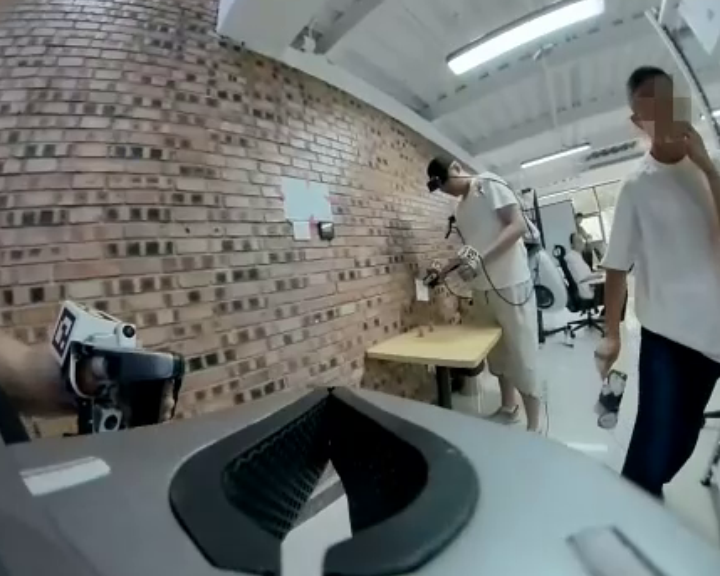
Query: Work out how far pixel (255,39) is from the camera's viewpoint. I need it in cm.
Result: 92.1
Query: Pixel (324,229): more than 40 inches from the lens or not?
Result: Yes
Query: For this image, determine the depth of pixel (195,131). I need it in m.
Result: 0.794
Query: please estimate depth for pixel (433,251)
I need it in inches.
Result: 83.1
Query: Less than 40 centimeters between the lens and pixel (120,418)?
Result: Yes
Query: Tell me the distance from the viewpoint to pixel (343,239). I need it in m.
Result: 1.357
